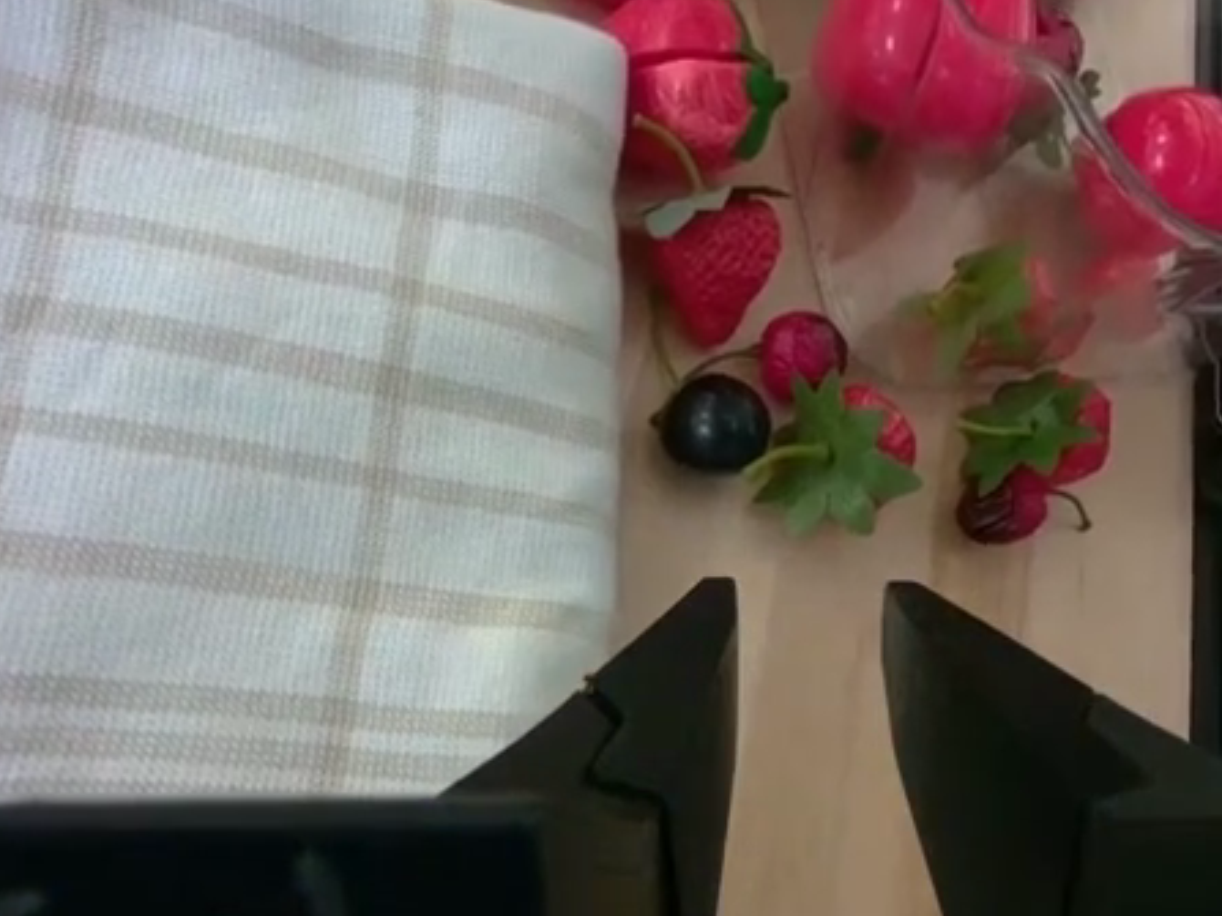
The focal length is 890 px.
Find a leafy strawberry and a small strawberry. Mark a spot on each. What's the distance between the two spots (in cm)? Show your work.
Leafy strawberry: at (824, 477), depth ≈ 21.3 cm
Small strawberry: at (714, 258), depth ≈ 20.6 cm
Offset across the image ≈ 5.7 cm
Depth offset = 21.3 − 20.6 = 0.7 cm
Distance = √(offset across the image² + depth offset²) = √(5.7² + 0.7²) = 5.7 cm
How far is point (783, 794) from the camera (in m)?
0.21
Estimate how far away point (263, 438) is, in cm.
15.8
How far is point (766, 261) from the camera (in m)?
0.21
